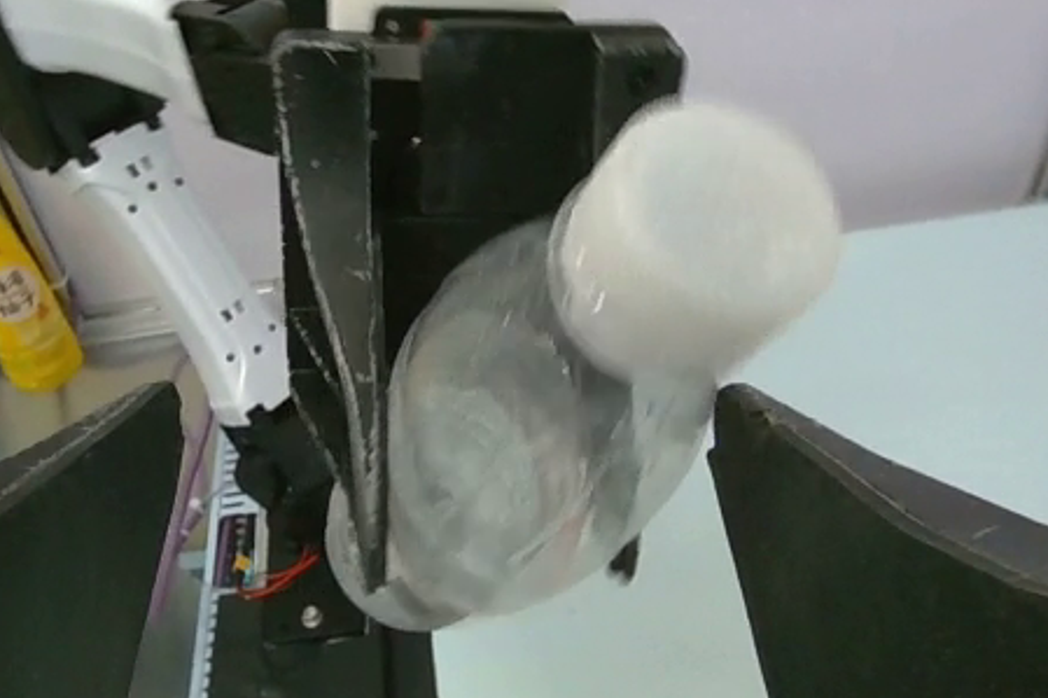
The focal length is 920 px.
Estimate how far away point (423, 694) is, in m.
0.584
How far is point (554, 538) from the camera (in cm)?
17.8
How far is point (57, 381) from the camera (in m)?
0.840
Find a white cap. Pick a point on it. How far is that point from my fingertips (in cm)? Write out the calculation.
Where the fingertips would meet: at (444, 398), depth ~ 14.9 cm
White cap: at (699, 241), depth ~ 11.8 cm
Forward = object depth - fingertip depth = 11.8 - 14.9 = -3.1 cm
Right of the fingertips ~ 3.3 cm
Down from the fingertips ~ -2.4 cm
Straight-line distance = sqrt(forward**2 + right**2 + down**2) = sqrt((-3.1)**2 + 3.3**2 + (-2.4)**2) = 5.1 cm
